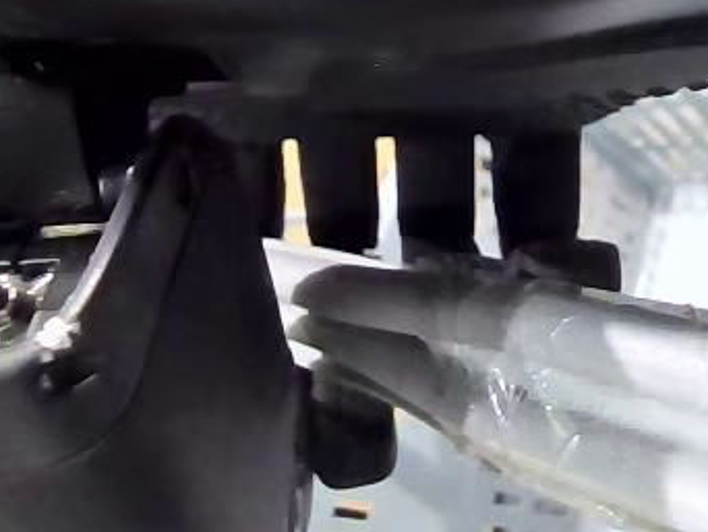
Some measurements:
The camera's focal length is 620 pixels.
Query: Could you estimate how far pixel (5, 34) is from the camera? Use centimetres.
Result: about 5.4 cm
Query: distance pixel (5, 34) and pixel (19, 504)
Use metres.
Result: about 0.043 m
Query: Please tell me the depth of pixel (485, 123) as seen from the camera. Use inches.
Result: about 4.5 in
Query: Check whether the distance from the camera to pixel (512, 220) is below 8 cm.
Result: no
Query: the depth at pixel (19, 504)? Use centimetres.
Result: about 5.7 cm
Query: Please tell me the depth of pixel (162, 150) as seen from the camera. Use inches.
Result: about 2.5 in
